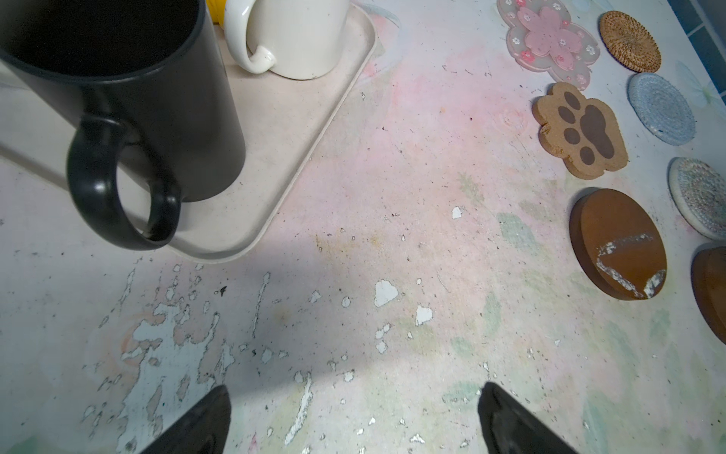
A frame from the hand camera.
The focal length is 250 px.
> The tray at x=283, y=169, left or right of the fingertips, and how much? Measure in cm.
Roughly 5.7 centimeters to the left.
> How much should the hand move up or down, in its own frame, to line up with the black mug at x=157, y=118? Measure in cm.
Go 8.3 centimeters up.
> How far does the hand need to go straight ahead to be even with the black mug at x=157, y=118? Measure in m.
The black mug at x=157, y=118: 0.059 meters.
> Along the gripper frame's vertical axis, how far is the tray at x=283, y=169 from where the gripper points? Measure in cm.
It's 4.5 centimeters up.
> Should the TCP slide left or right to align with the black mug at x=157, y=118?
Going by the photo, left.
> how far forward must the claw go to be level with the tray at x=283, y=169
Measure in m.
The tray at x=283, y=169 is 0.143 meters ahead.
